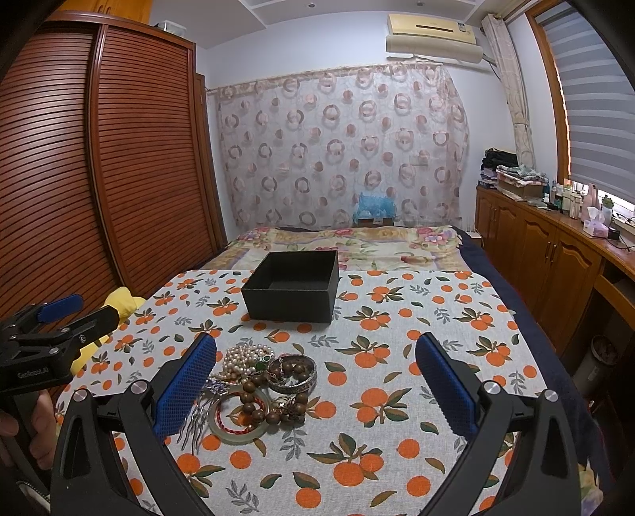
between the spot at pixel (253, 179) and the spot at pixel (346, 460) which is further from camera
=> the spot at pixel (253, 179)
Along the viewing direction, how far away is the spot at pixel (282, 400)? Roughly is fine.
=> about 0.2 m
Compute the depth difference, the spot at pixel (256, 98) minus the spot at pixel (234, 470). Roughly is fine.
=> about 1.7 m
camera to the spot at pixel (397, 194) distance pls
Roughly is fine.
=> about 2.0 m
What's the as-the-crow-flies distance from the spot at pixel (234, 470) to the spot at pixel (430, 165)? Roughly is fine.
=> about 2.3 m
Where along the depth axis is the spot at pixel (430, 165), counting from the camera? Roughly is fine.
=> about 1.8 m
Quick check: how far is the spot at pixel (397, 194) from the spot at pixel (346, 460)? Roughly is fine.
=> about 2.2 m
